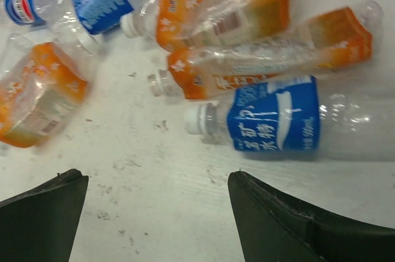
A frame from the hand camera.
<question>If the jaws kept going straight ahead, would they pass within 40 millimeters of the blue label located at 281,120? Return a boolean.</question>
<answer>false</answer>
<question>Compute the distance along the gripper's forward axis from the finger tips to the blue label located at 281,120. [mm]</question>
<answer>59</answer>
